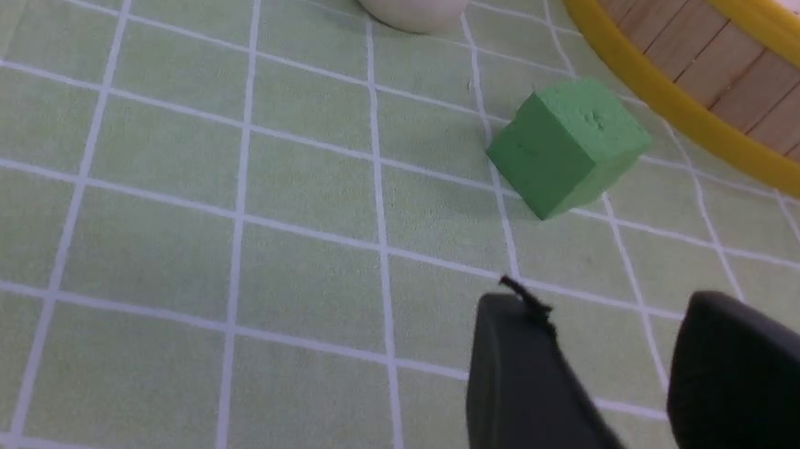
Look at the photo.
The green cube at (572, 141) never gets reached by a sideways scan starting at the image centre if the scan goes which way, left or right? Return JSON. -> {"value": "left"}
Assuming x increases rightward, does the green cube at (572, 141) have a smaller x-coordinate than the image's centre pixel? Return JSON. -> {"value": "no"}
